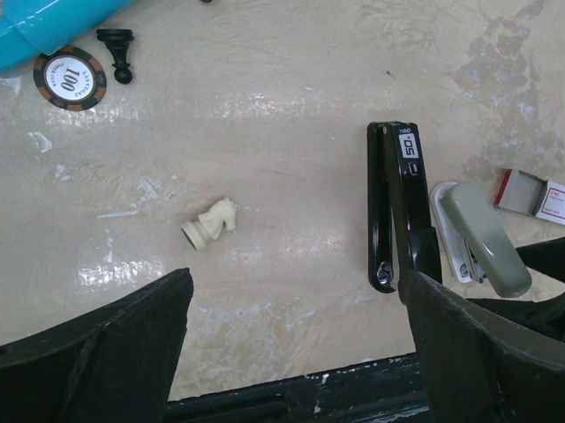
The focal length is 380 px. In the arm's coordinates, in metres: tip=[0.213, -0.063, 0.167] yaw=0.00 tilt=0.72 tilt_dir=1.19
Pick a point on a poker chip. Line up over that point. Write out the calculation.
Poker chip: at (67, 72)
Where the gripper would land: (243, 210)
Gap right in the image ≈ -0.110 m
Gap up in the image ≈ 0.095 m
Image right, in the arm's axes = (cos(yaw), sin(yaw)) = (cos(0.00), sin(0.00)) = (1.000, 0.000)
Image up, in the arm's axes = (-sin(yaw), cos(yaw)) = (0.000, 1.000)
Move = gap right × image right + gap up × image up = -0.110 × (1.000, 0.000) + 0.095 × (0.000, 1.000) = (-0.110, 0.095) m
Goal = tip + move = (0.213, -0.063) + (-0.110, 0.095) = (0.103, 0.032) m
Length of the move = √((-0.110)² + 0.095²) = 0.145 m
Already lined up (within 0.02 m)? 0.145 ≥ 0.02, so no
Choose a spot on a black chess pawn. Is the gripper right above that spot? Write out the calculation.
Black chess pawn: at (116, 39)
Where the gripper would land: (243, 210)
Gap right in the image ≈ -0.078 m
Gap up in the image ≈ 0.115 m
Image right, in the arm's axes = (cos(yaw), sin(yaw)) = (cos(0.00), sin(0.00)) = (1.000, 0.000)
Image up, in the arm's axes = (-sin(yaw), cos(yaw)) = (0.000, 1.000)
Move = gap right × image right + gap up × image up = -0.078 × (1.000, 0.000) + 0.115 × (0.000, 1.000) = (-0.078, 0.115) m
Goal = tip + move = (0.213, -0.063) + (-0.078, 0.115) = (0.135, 0.052) m
Length of the move = √((-0.078)² + 0.115²) = 0.139 m
Lined up (within 0.02 m)? 0.139 ≥ 0.02, so no
